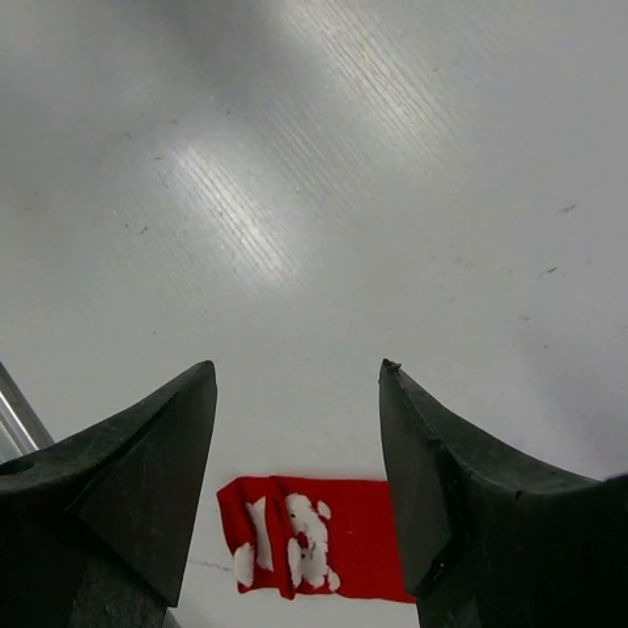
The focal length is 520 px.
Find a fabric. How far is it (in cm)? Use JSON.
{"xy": [310, 537], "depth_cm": 34.5}
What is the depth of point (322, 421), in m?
0.344
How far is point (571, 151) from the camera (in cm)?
28.2
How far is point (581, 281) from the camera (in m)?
0.287
